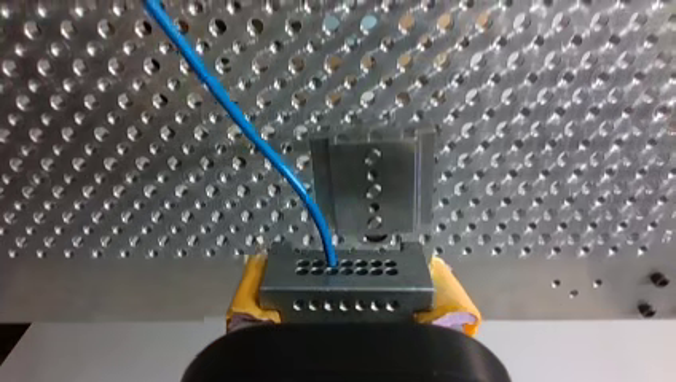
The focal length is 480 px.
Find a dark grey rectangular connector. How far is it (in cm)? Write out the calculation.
Location: (377, 288)
Edges: (262, 283), (431, 283)
Size in pixels = 431 − 262 = 169 px
Physical size ≈ 4.0 cm
Depth = focal length × physical size / size in pixels = 480 × 4.0 / 169 = 11.4 cm
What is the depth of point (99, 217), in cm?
32.9
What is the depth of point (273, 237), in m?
0.334
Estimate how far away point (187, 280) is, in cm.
35.7
